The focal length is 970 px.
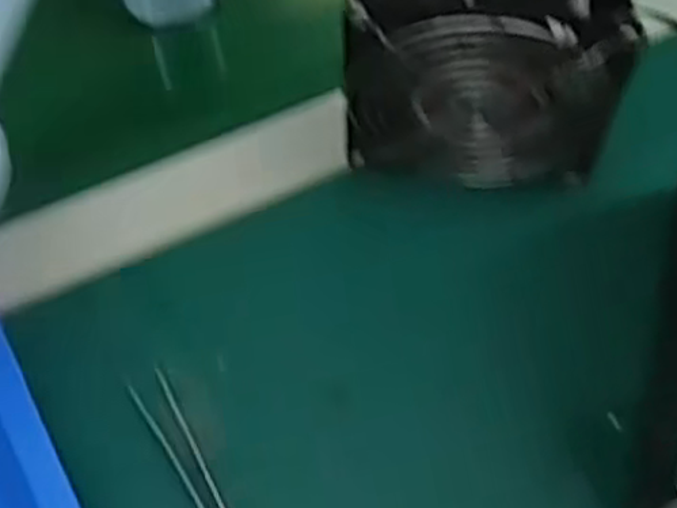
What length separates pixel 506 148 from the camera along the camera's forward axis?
1.465ft

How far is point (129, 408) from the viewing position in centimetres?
41.9

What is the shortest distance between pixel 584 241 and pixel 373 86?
0.449ft

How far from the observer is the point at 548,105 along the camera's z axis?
42.3 centimetres

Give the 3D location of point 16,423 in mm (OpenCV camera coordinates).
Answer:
(-129, 68, 388)

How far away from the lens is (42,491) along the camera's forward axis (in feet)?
1.231

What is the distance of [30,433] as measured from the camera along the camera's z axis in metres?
0.386

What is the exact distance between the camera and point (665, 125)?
0.434m

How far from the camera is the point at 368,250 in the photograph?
0.492 m

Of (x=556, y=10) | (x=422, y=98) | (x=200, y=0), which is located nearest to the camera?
(x=556, y=10)

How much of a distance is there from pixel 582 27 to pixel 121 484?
264 millimetres

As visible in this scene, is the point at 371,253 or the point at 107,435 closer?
the point at 107,435

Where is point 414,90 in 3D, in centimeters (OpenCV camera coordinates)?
(3.3, -7.1, 41.9)

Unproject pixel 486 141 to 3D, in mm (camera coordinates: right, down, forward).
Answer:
(67, -51, 437)

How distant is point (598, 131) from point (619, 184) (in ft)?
0.103

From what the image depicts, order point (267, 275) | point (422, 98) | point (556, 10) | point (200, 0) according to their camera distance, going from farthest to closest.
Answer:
point (200, 0)
point (267, 275)
point (422, 98)
point (556, 10)

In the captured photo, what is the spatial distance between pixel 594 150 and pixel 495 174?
4.8cm

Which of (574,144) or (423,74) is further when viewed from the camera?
(574,144)

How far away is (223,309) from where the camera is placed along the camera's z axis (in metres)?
0.475

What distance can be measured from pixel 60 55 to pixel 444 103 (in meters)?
0.208

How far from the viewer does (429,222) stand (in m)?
0.490

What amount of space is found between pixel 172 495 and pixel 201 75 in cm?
25.9
